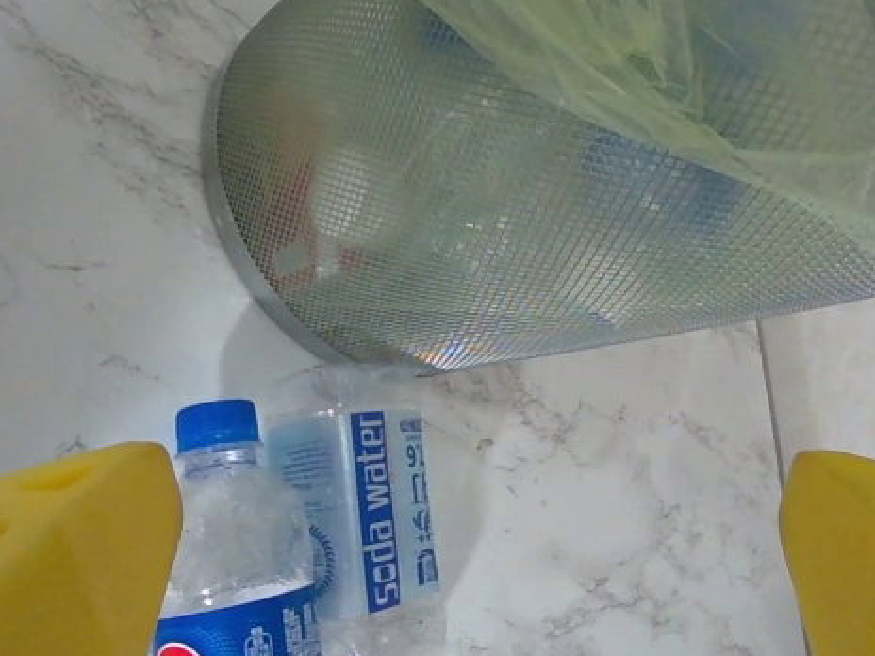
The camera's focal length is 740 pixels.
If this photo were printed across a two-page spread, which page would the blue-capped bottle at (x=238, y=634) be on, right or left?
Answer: Left
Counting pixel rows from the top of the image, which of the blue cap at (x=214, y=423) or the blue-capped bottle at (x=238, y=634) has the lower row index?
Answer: The blue cap
